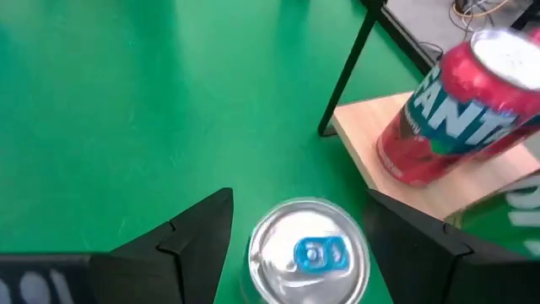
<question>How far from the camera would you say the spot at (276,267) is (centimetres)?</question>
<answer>11.2 centimetres</answer>
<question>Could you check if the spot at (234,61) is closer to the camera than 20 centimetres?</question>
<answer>No</answer>
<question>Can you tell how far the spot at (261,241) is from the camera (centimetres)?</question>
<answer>11.7 centimetres</answer>
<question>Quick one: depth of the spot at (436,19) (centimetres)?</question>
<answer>225.7 centimetres</answer>
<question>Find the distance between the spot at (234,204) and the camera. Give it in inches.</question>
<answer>10.4 inches</answer>
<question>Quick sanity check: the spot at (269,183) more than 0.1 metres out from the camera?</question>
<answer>Yes</answer>
